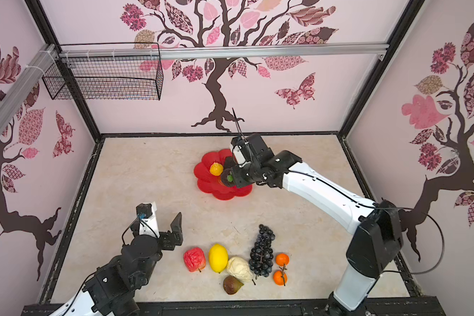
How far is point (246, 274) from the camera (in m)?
0.79
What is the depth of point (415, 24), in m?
0.86
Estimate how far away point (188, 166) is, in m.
1.11
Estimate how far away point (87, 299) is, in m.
0.52
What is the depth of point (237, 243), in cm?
90.4
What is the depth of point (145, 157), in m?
1.16
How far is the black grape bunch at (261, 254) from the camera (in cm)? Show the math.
True size ≈ 12.6 cm
Edges: (260, 275), (262, 234)
Apparent size = √((262 − 260)² + (275 − 234)²) = 41 px
Focal length ≈ 260 px
Depth = focal length × true size ÷ apparent size = 260 × 12.6 ÷ 41 = 79.9 cm
